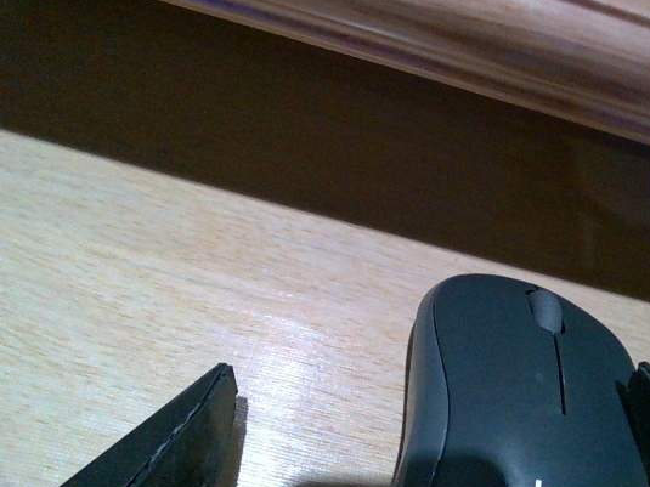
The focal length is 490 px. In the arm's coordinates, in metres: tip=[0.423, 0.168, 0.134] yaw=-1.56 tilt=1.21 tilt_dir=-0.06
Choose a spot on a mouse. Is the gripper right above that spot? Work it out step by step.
Mouse: pixel (523, 428)
Spot straight below the gripper: (424, 387)
Error right in the image ≈ 0.017 m
Error up in the image ≈ -0.010 m
Image right, in the arm's axes = (cos(yaw), sin(yaw)) = (cos(-1.56), sin(-1.56)) = (0.011, -1.000)
Image up, in the arm's axes = (-sin(yaw), cos(yaw)) = (1.000, 0.011)
Move = error right × image right + error up × image up = 0.017 × (0.011, -1.000) + (-0.010) × (1.000, 0.011) = (-0.010, -0.017) m
Target = tip + move = (0.423, 0.168) + (-0.010, -0.017) = (0.413, 0.151) m
Length of the move = √((-0.010)² + (-0.017)²) = 0.01972 m
Lined up (within 0.02 m)? 0.01972 < 0.02, so yes
